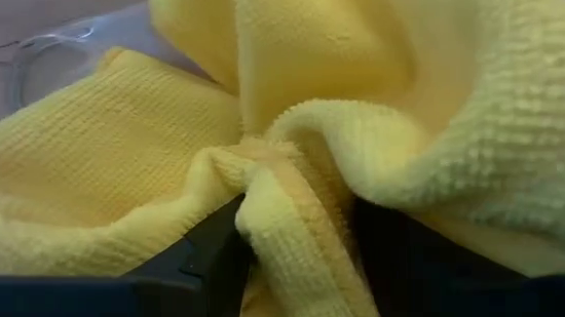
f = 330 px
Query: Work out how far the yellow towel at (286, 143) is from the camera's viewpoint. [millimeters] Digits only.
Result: 96
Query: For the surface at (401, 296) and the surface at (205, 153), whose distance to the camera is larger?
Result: surface at (205, 153)
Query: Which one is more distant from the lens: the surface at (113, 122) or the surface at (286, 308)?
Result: surface at (113, 122)
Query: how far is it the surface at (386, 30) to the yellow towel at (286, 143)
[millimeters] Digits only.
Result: 43
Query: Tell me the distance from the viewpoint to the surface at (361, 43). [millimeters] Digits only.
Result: 95
